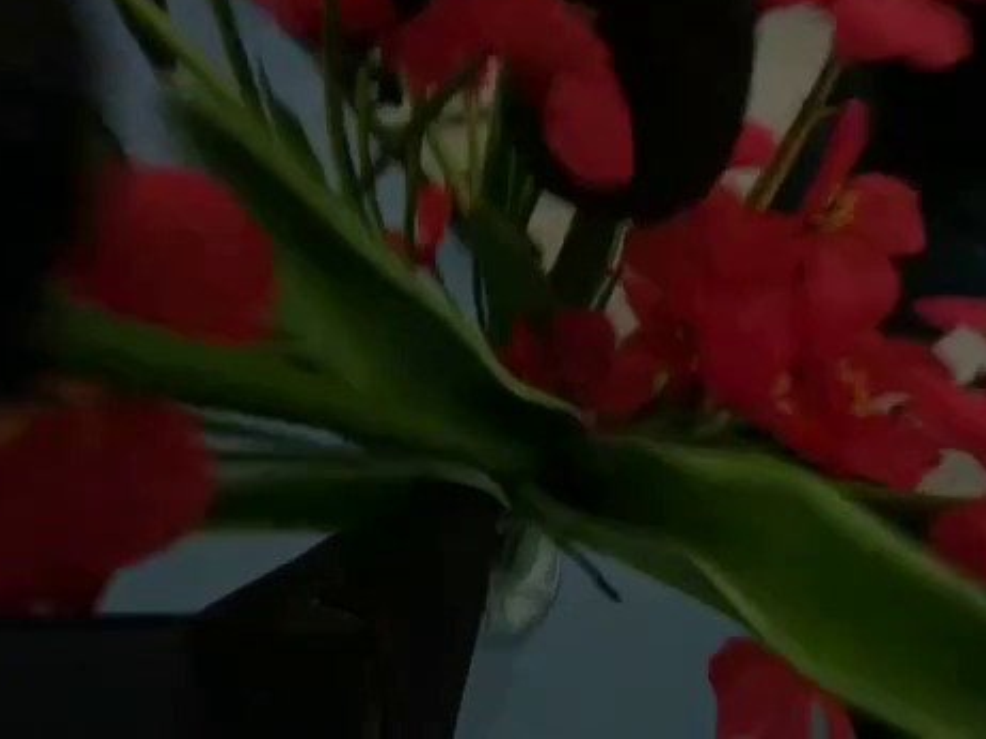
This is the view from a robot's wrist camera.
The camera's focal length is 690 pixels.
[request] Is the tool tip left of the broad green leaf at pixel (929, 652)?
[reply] Yes
